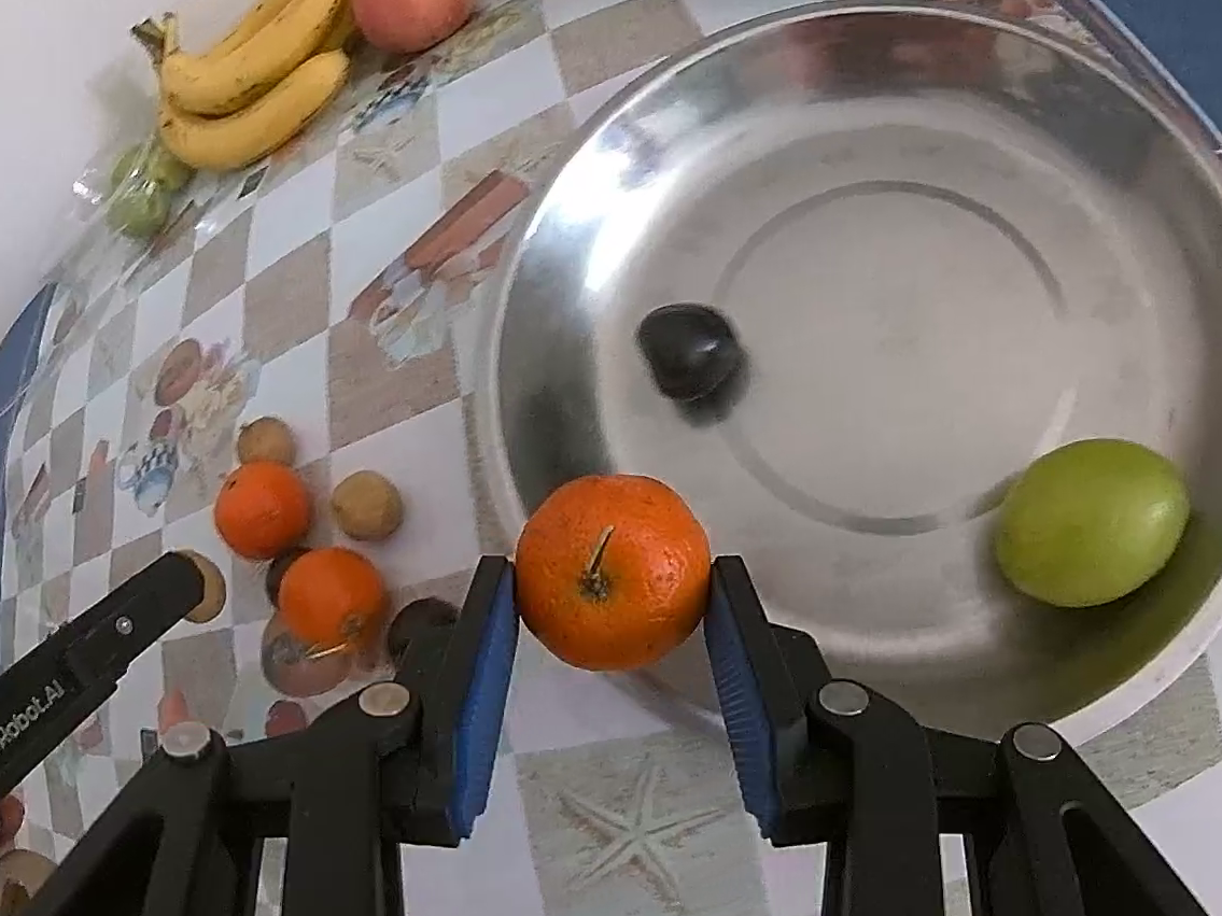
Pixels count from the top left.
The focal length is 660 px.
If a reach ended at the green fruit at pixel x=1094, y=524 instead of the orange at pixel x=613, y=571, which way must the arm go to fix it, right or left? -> left
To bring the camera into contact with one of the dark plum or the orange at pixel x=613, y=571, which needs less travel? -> the orange
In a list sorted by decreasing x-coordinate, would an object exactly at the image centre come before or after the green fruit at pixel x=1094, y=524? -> after
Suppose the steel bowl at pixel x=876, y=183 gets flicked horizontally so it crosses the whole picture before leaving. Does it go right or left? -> left
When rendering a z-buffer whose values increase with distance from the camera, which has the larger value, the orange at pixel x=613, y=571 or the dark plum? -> the dark plum
